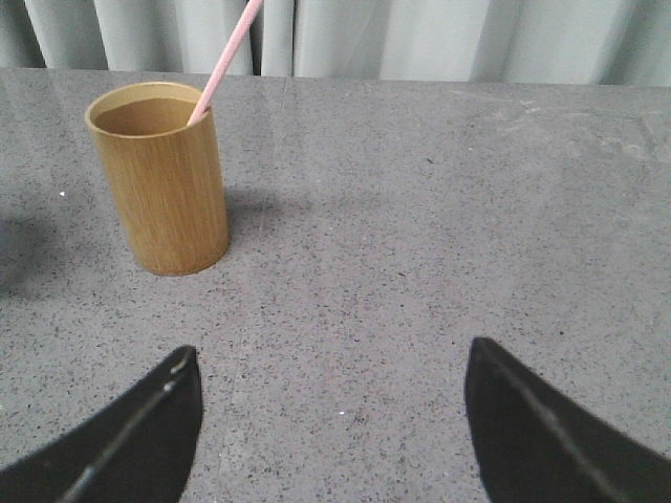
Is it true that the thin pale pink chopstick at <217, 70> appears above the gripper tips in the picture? yes
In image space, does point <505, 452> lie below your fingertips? yes
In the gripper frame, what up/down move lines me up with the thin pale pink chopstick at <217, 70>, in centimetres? 5.5 centimetres up
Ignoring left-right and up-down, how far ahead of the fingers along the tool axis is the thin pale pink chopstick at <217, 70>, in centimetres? around 25.7 centimetres
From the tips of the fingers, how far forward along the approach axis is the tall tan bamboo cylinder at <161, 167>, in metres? around 0.236 metres
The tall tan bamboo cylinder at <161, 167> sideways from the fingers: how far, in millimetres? 117 millimetres left
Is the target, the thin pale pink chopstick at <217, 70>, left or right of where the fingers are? left
